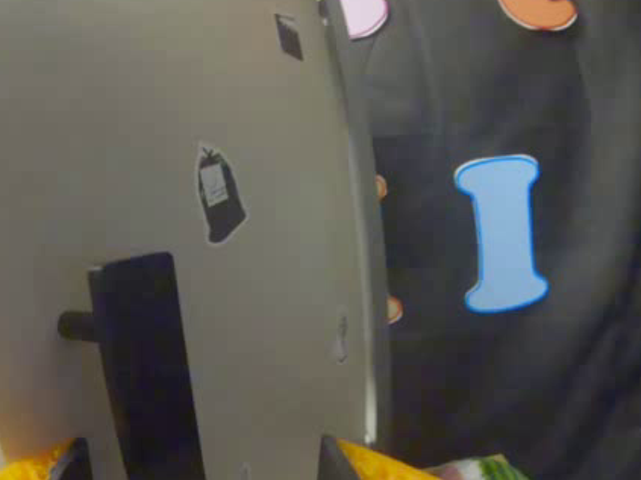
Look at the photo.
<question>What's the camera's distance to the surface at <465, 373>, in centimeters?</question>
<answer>About 93.4 cm from the camera.</answer>
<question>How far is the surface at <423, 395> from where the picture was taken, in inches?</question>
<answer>Close to 37.5 in.</answer>
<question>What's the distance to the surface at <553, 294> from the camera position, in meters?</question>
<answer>I'd estimate 0.889 m.</answer>
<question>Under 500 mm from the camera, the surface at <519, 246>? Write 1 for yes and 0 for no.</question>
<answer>0</answer>
